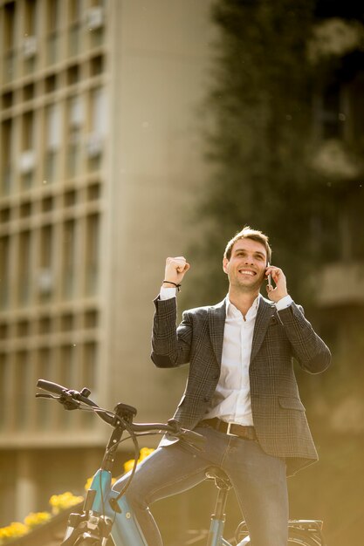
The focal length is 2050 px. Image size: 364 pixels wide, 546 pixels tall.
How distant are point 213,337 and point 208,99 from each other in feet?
93.4

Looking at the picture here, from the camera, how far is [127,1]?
46.4m

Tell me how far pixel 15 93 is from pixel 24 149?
153cm

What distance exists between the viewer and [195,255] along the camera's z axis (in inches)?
1281

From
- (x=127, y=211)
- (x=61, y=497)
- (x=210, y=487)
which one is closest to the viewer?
(x=61, y=497)

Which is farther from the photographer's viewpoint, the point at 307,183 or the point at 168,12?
the point at 168,12

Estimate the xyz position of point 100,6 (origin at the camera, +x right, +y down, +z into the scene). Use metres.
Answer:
(-1.88, -6.16, 47.45)

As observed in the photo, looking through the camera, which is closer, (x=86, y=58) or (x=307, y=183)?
(x=307, y=183)

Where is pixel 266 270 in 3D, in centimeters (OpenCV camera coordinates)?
(27, -1, 651)

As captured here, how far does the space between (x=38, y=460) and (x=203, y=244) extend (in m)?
15.4

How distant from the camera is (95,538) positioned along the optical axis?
18.9ft

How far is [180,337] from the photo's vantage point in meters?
6.67

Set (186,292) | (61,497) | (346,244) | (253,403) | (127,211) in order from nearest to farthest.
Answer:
(253,403)
(61,497)
(186,292)
(346,244)
(127,211)

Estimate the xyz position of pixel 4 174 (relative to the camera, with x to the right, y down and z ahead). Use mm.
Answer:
(-4459, -2493, 51678)

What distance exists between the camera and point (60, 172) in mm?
49034

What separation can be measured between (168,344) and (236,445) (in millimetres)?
384

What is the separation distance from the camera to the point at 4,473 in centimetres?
4647

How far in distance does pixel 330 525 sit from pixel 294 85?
19074mm

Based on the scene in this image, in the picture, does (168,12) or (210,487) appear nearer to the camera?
(210,487)

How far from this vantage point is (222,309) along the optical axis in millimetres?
6731

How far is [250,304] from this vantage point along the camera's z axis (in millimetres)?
6741

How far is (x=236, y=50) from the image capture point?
3331 cm

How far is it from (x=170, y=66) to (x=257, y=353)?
1505 inches
